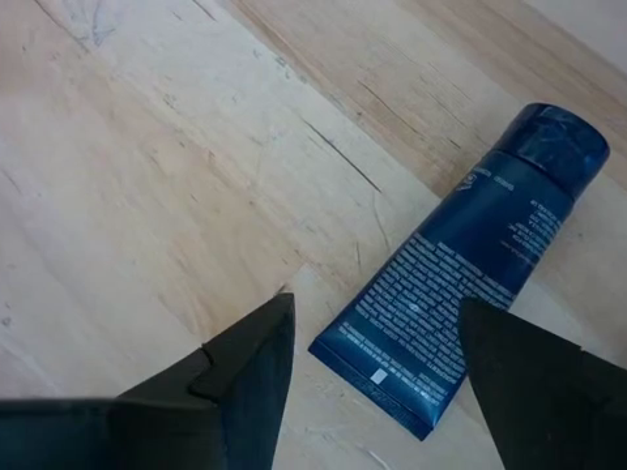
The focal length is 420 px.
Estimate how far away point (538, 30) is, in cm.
16.8
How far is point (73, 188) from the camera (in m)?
0.170
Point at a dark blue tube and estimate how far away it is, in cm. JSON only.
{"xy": [466, 266], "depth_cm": 13.0}
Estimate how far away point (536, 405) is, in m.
0.072
